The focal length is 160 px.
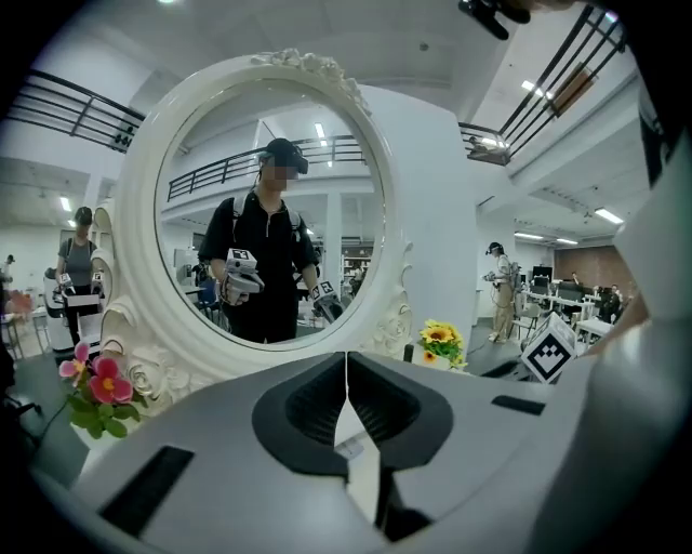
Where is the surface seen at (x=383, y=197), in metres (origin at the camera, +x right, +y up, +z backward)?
(0.097, 0.202, -0.390)

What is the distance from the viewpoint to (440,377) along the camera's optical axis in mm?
66

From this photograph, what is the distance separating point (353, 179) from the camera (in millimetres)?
2666

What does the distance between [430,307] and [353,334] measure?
1.545 ft

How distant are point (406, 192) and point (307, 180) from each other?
2698mm

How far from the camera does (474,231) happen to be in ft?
2.057

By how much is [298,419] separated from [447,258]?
753mm

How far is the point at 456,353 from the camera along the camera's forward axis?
40.4 centimetres

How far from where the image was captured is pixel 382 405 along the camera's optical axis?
71 millimetres

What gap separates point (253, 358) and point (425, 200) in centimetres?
79.1

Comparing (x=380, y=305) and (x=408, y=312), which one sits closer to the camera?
(x=380, y=305)

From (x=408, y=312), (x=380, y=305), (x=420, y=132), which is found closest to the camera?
(x=380, y=305)

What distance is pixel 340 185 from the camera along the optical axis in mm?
2702

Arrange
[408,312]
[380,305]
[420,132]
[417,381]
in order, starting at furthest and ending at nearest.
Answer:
[420,132], [408,312], [380,305], [417,381]

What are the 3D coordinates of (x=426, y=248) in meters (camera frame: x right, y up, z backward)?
(0.341, 0.116, -0.642)

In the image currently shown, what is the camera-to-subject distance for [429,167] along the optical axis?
0.629 meters

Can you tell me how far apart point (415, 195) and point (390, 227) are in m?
0.392

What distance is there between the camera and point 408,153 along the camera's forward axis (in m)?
0.631

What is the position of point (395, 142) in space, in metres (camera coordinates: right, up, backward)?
(0.236, 0.637, -0.632)

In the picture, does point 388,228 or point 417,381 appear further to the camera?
point 388,228

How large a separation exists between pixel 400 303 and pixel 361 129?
1.537 ft

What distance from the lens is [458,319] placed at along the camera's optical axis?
63.6 centimetres

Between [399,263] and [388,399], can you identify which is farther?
[399,263]
